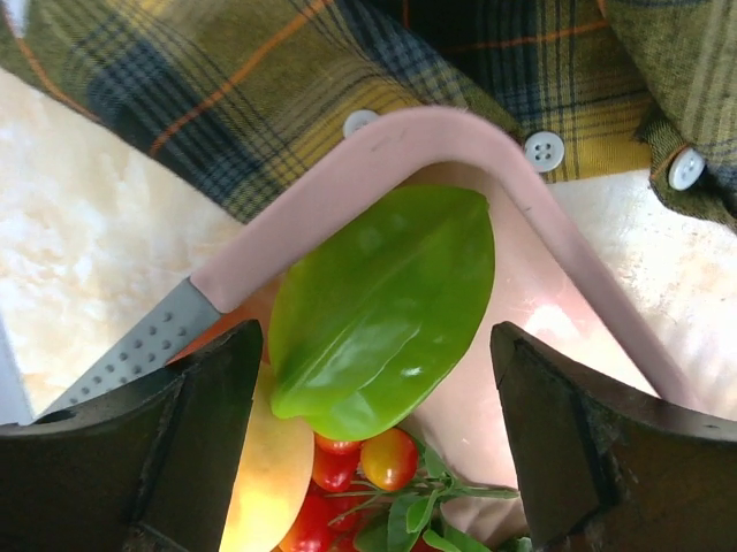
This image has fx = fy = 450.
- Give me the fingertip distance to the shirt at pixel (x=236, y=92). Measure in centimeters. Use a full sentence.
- The distance from the fingertips to the shirt at pixel (x=236, y=92) is 8.5 cm.
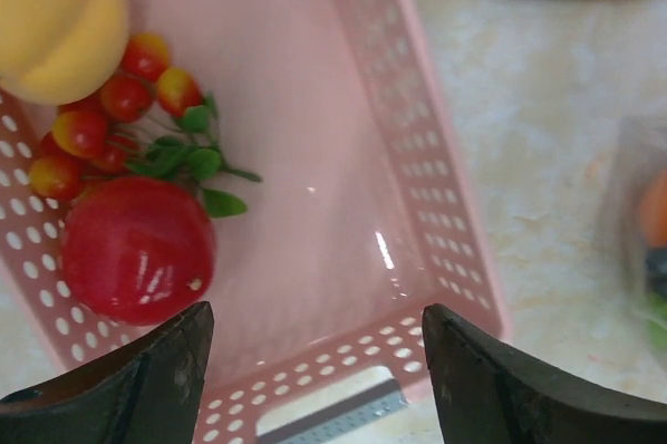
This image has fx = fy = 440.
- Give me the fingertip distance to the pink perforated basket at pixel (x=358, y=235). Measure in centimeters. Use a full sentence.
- The distance from the fingertips to the pink perforated basket at pixel (x=358, y=235) is 14.1 cm.
